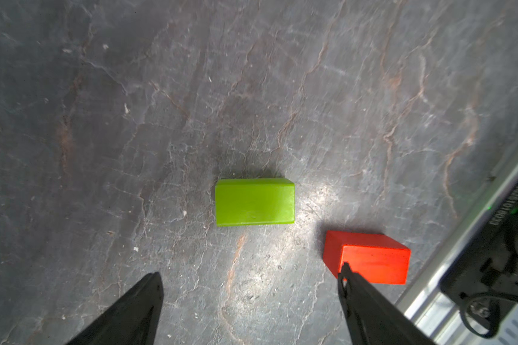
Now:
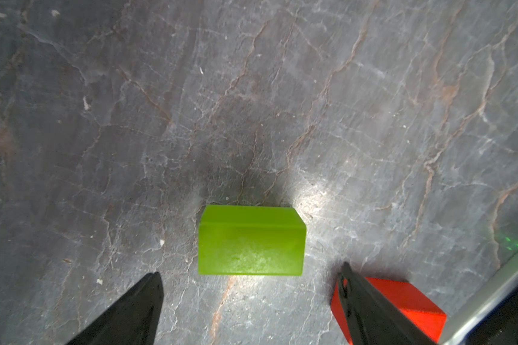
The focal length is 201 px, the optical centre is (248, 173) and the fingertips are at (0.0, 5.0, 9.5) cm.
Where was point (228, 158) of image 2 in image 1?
[233, 142]
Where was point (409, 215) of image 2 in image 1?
[377, 179]
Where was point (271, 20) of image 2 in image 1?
[258, 41]
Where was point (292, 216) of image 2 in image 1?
[285, 180]
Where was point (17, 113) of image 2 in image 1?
[76, 119]
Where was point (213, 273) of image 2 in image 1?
[227, 225]
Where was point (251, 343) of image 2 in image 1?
[260, 296]
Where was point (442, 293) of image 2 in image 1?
[413, 243]
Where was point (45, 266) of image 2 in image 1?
[93, 238]
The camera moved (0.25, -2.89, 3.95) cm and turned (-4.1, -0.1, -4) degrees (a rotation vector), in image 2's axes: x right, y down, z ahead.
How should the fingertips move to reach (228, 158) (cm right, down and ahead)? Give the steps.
Match in image 1: (233, 142)
Lens distortion: small
With the camera's turn undone = (233, 142) rotated by (4.1, 0.1, 4) degrees = (236, 126)
Shift in y = 126 - 158 = -32 px
Pixels from centre = 126 - 173 = -47 px
Depth = (focal length * move down - pixels from centre * move ahead) / shift = (201 * (-2.89) - (-47) * 3.95) / (-32) = (-580.89 - (-185.65)) / (-32) = -395.24 / (-32) = 12.4 cm
Right of the camera = (x - centre x) * depth / focal length = (228 - 248) * 12.4 / 201 = -1.2 cm
Down from the camera = (y - centre y) * depth / focal length = (158 - 173) * 12.4 / 201 = -0.9 cm
From the fingertips = (right, down, depth) - fingertips = (-1.2, -0.9, 12.4) - (0.0, 5.0, 9.5) = (-1.2, -5.9, 2.9) cm
Between the fingers? no
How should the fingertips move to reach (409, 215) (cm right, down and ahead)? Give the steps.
Match in image 1: (377, 179)
Lens distortion: small
With the camera's turn undone = (377, 179) rotated by (4.1, 0.1, 4) degrees = (377, 174)
Shift in y = 174 - 215 = -41 px
Pixels from centre = 174 - 173 = 1 px
Depth = (focal length * move down - pixels from centre * move ahead) / shift = (201 * (-2.89) - 1 * 3.95) / (-41) = (-580.89 - 3.95) / (-41) = -584.84 / (-41) = 14.3 cm
Right of the camera ≈ 11.5 cm
Down from the camera ≈ 2.8 cm
From the fingertips = (right, down, depth) - fingertips = (11.5, 2.8, 14.3) - (0.0, 5.0, 9.5) = (11.5, -2.2, 4.8) cm
Between the fingers? no
